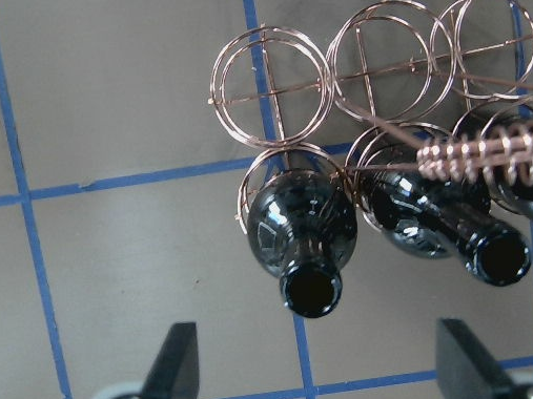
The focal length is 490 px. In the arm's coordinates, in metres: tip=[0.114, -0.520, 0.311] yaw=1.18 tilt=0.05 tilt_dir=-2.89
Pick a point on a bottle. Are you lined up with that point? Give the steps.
Bottle: at (301, 223)
Spot straight below the gripper: (310, 287)
Gap right in the picture ≈ -0.003 m
Gap up in the picture ≈ 0.017 m
Picture right, in the arm's axes = (cos(yaw), sin(yaw)) = (cos(1.18), sin(1.18)) = (0.381, 0.925)
Picture up, in the arm's axes = (-sin(yaw), cos(yaw)) = (-0.925, 0.381)
Move = gap right * picture right + gap up * picture up = -0.003 * (0.381, 0.925) + 0.017 * (-0.925, 0.381) = (-0.017, 0.004) m
New position = tip + move = (0.114, -0.520) + (-0.017, 0.004) = (0.097, -0.516) m
Length of the move = sqrt((-0.017)^2 + 0.004^2) = 0.017 m
Lined up (within 0.02 m)? 0.017 < 0.02, so yes
